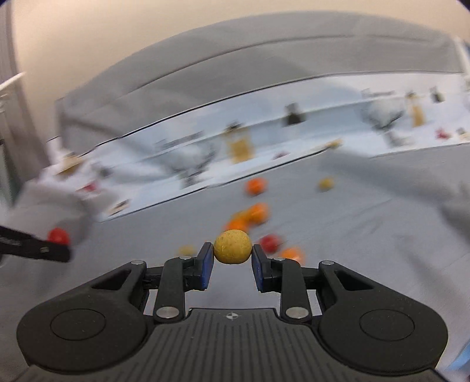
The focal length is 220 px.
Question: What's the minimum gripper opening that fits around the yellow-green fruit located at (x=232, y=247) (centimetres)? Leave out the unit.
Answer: 2.4

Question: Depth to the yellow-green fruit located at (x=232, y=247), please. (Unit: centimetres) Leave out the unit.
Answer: 13.4

